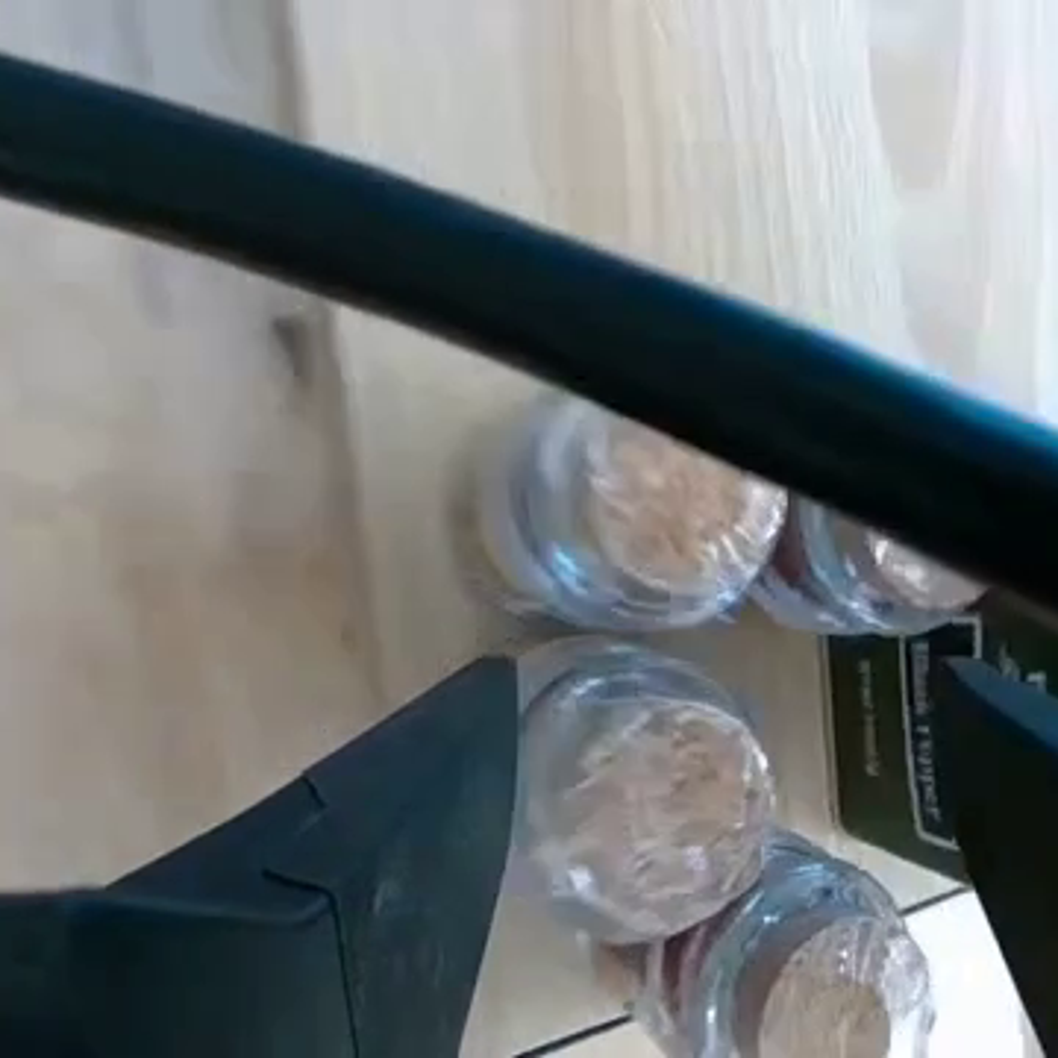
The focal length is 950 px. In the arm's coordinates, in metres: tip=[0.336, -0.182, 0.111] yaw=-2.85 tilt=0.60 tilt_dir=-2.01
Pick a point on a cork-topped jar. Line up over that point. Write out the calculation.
Cork-topped jar: at (618, 533)
Spot straight below the gripper: (657, 681)
Offset right in the image: about -0.004 m
Offset up in the image: about 0.020 m
Image right, in the arm's axes = (cos(yaw), sin(yaw)) = (cos(-2.85), sin(-2.85)) = (-0.958, -0.287)
Image up, in the arm's axes = (-sin(yaw), cos(yaw)) = (0.287, -0.958)
Move = offset right * image right + offset up * image up = -0.004 * (-0.958, -0.287) + 0.020 * (0.287, -0.958) = (0.010, -0.018) m
Goal = tip + move = (0.336, -0.182) + (0.010, -0.018) = (0.346, -0.200) m
Length of the move = sqrt(0.010^2 + (-0.018)^2) = 0.021 m
Lined up before the move (within 0.02 m)? 0.021 >= 0.02, so no
